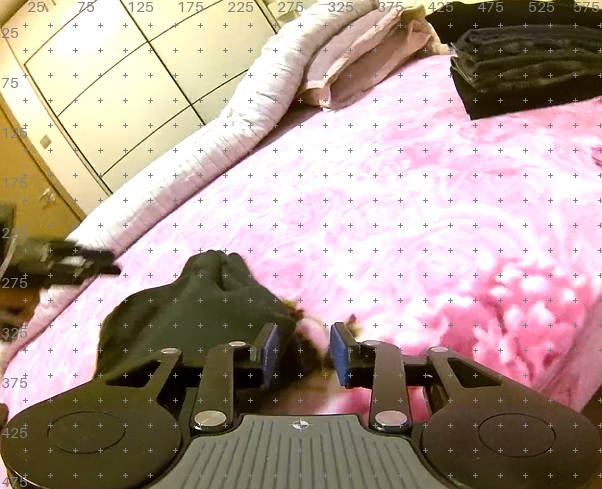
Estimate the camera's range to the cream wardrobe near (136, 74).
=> Roughly 1749 millimetres
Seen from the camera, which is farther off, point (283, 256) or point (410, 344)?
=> Point (283, 256)
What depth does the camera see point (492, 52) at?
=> Roughly 284 millimetres
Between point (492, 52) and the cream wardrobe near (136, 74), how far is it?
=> Roughly 2289 millimetres
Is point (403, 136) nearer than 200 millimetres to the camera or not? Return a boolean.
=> False
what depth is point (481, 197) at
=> Roughly 236 millimetres
